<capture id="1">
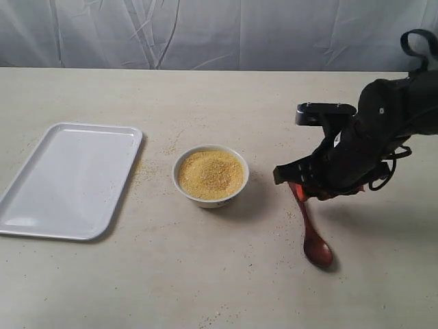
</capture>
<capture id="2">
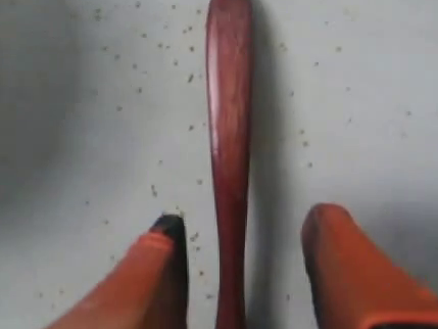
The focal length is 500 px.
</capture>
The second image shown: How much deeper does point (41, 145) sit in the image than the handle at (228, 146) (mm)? 23 millimeters
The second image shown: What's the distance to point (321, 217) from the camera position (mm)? 111 millimeters
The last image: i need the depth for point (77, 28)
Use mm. 164 millimeters
